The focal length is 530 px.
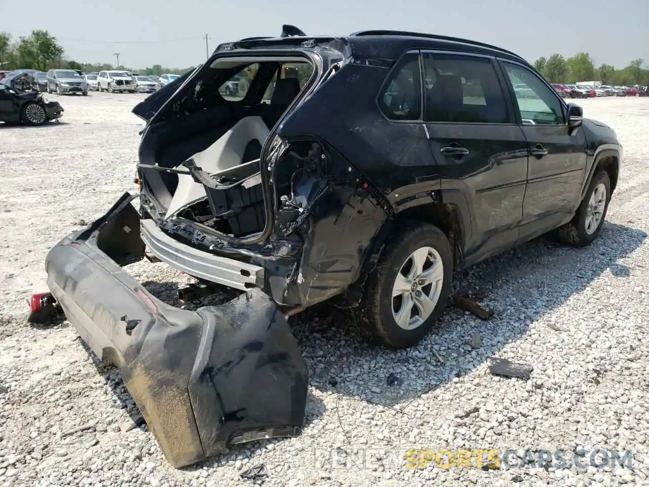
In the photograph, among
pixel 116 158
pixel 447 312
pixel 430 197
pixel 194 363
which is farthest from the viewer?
pixel 116 158

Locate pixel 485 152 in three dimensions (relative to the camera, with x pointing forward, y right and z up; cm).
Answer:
(375, 115, 64)

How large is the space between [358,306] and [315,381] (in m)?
0.54

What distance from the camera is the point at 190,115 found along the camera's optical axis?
4461mm

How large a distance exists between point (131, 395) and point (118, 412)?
45 centimetres

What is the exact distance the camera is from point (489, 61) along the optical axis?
4113 millimetres

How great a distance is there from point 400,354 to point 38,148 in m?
11.7

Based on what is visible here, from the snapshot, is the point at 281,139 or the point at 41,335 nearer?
the point at 281,139

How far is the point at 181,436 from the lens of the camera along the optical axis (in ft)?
8.13

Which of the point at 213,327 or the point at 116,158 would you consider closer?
the point at 213,327

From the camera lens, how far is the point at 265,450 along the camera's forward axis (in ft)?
8.75

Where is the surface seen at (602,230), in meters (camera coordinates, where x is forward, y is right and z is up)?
(6.48, 3.42, 0.17)

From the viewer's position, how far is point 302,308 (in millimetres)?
2982

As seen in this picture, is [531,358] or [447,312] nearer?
[531,358]

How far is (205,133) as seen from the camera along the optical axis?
4.60 metres

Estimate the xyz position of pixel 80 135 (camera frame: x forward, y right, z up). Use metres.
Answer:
(15.17, -7.01, 3.12)

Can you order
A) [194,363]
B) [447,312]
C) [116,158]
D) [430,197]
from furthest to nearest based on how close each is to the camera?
1. [116,158]
2. [447,312]
3. [430,197]
4. [194,363]

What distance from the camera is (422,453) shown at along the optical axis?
8.88 feet

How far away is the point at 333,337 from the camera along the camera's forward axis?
12.5 feet

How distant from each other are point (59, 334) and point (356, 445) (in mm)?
2359

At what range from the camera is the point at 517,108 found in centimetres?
422

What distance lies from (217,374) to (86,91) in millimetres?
37300

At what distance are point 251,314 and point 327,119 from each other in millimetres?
1117
